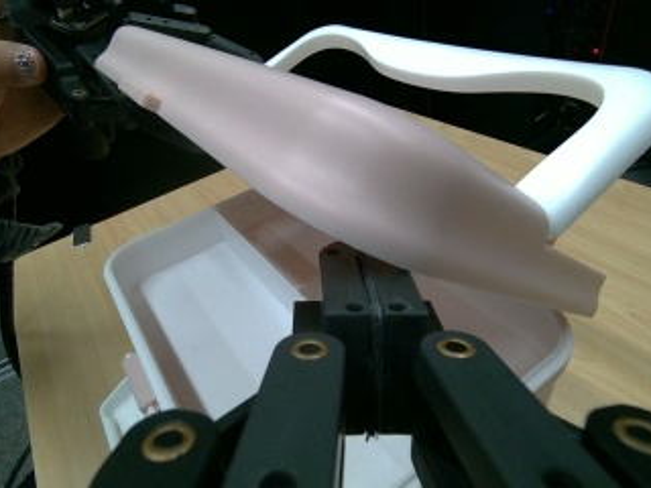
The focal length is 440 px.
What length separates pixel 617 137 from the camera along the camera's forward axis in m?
0.11

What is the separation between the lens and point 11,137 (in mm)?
282

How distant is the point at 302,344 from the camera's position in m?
0.07

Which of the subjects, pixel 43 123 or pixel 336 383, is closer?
pixel 336 383

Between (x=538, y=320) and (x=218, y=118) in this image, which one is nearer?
(x=218, y=118)

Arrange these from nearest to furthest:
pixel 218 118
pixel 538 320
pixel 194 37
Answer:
pixel 218 118
pixel 538 320
pixel 194 37

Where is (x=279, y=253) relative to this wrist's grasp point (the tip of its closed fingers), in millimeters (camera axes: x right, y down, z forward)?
(-37, -1, 174)

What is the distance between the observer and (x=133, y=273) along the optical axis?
0.27 metres

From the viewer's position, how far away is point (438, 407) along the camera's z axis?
6.3cm

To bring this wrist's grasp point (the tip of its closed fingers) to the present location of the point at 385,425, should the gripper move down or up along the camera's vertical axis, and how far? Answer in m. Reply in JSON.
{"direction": "down", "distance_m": 0.027}

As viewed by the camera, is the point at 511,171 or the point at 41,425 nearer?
the point at 41,425

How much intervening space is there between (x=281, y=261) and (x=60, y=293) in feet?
1.02

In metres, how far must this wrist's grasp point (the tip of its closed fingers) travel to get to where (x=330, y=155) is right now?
0.04

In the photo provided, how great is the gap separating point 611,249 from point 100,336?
0.47 metres

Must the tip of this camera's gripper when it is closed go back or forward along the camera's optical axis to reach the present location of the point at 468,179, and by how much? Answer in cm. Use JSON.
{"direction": "back", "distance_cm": 3.0}

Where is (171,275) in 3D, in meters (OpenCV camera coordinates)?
(-0.099, 0.020, 0.283)

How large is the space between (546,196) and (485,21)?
5.918 ft

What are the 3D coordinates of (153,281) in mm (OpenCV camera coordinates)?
(-110, 24, 281)

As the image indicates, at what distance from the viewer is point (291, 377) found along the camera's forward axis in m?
0.06

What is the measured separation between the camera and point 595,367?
0.31 m

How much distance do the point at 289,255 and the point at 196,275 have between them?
0.06 metres

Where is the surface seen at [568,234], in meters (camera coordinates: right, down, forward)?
(0.234, -0.009, 0.426)

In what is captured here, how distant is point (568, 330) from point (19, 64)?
290 mm

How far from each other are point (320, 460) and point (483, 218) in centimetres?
5.8

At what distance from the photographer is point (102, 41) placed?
0.826 ft

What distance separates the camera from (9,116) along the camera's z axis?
0.27 metres

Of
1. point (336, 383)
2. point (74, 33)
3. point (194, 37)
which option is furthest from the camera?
point (194, 37)
